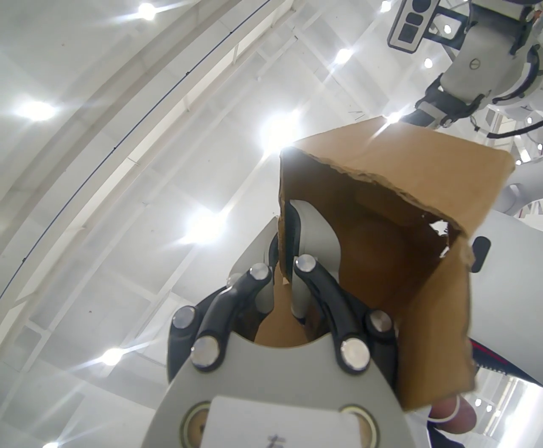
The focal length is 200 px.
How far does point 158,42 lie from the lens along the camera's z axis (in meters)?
2.920

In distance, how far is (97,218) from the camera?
347.5 cm

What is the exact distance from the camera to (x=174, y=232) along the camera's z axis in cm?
380.9

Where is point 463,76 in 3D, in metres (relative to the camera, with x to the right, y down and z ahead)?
(0.166, -0.125, 0.170)

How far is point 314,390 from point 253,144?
3.831 metres

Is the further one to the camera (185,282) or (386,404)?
(185,282)

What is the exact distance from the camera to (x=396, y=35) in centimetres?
21.5

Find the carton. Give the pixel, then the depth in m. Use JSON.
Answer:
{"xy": [393, 170], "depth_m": 0.082}

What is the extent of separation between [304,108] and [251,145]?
1.149 m

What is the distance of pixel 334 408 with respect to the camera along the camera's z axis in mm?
45

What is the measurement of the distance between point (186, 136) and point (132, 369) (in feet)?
16.620

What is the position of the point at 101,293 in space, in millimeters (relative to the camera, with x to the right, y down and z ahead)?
(-3644, 1624, 3930)

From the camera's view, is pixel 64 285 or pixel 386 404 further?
pixel 64 285

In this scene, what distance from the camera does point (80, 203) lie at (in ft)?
9.894

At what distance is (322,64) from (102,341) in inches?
278.69

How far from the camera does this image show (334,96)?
3621mm

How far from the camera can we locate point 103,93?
9.412ft

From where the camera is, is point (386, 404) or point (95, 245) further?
point (95, 245)
